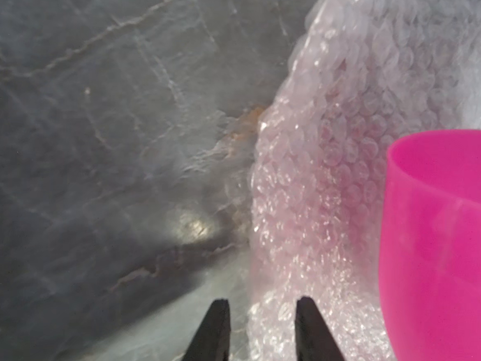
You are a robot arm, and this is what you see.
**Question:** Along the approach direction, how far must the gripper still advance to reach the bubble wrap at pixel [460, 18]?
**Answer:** about 10.2 cm

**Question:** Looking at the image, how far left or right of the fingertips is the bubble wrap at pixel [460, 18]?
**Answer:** right 11.0 cm

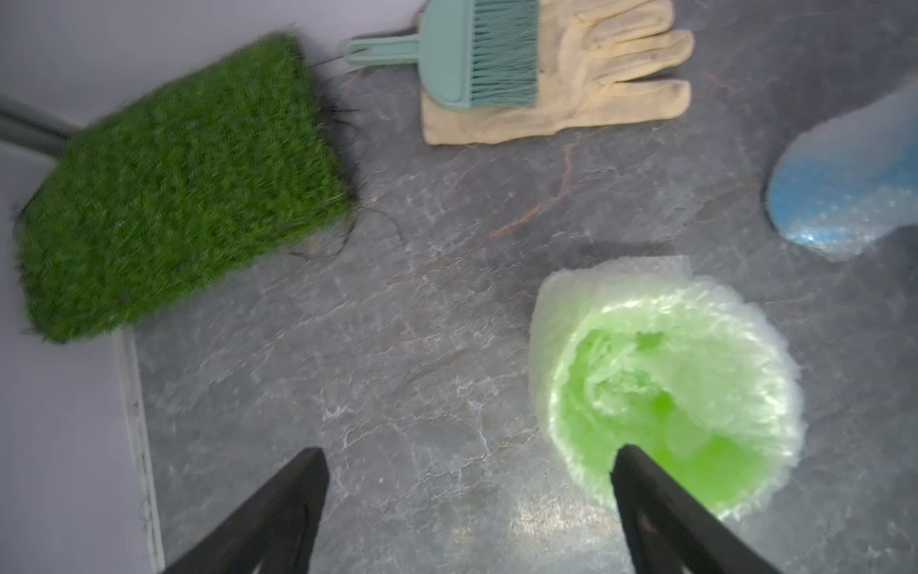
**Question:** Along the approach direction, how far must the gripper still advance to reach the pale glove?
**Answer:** about 29.3 cm

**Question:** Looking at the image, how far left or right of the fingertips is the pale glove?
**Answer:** right 13.3 cm

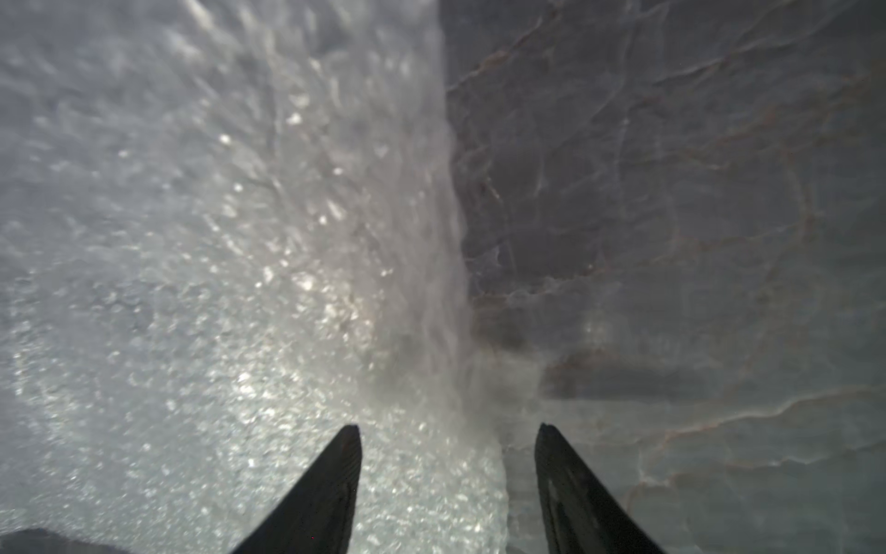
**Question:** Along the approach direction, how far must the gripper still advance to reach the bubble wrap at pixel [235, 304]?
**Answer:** about 3.9 cm

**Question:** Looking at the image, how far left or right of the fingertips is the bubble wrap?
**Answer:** left 8.3 cm

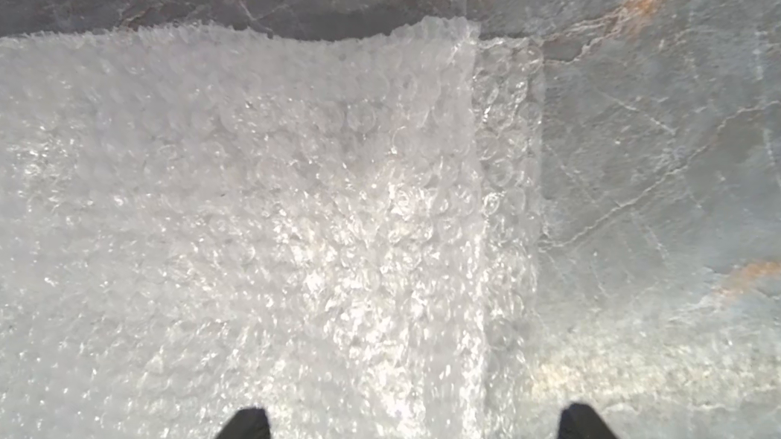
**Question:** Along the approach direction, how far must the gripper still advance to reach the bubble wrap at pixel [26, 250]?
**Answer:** about 9.4 cm

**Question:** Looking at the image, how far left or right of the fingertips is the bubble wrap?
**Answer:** left 14.4 cm

